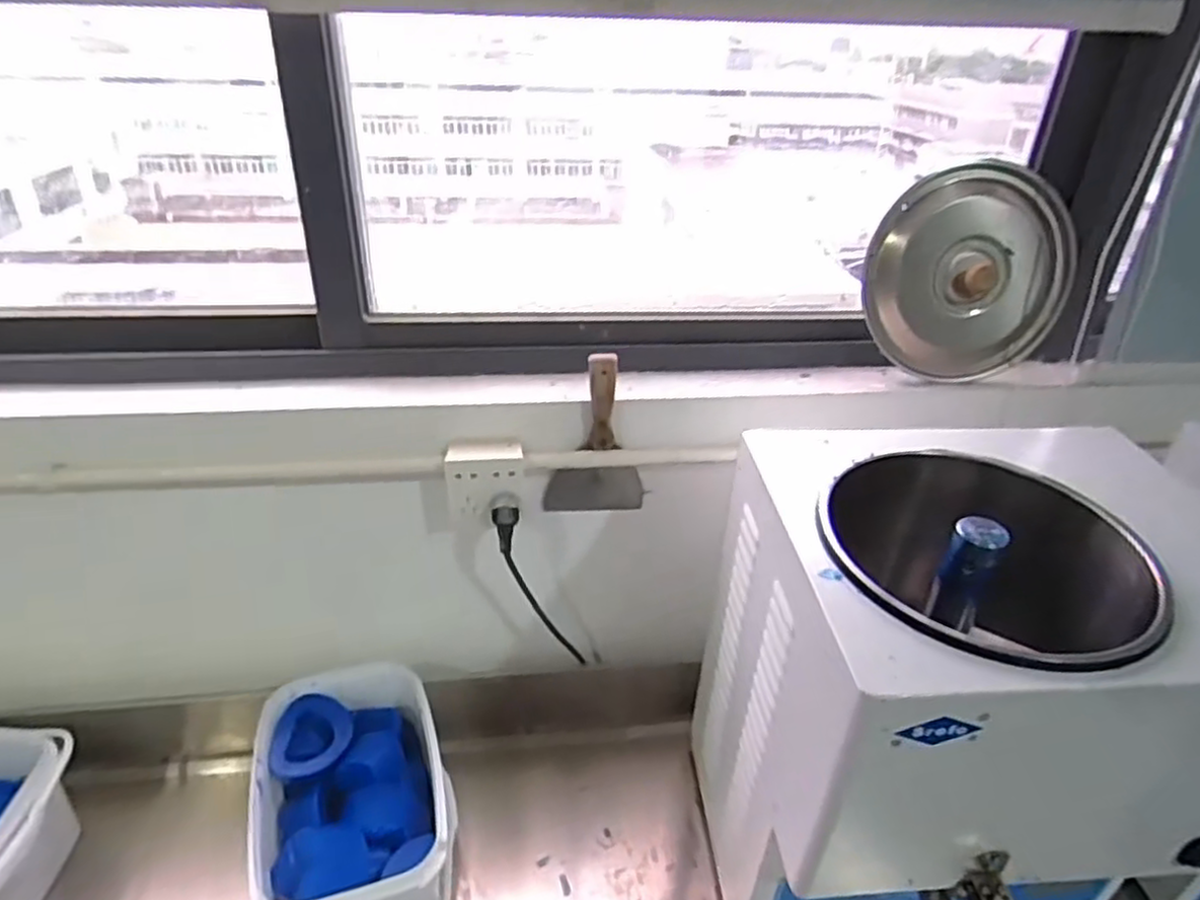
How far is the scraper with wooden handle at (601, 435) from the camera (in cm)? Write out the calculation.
Endpoints: (595, 353), (594, 512)
True size ≈ 18.7 cm
Size in pixels = √((595 − 594)² + (512 − 353)²) = 159 px
Focal length ≈ 730 px
Distance = focal length × true size ÷ size in pixels = 730 × 18.7 ÷ 159 = 85.9 cm
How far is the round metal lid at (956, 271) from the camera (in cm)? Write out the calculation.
Endpoints: (969, 162), (968, 381)
True size ≈ 26.9 cm
Size in pixels = √((969 − 968)² + (381 − 162)²) = 219 px
Distance = focal length × true size ÷ size in pixels = 730 × 26.9 ÷ 219 = 89.7 cm
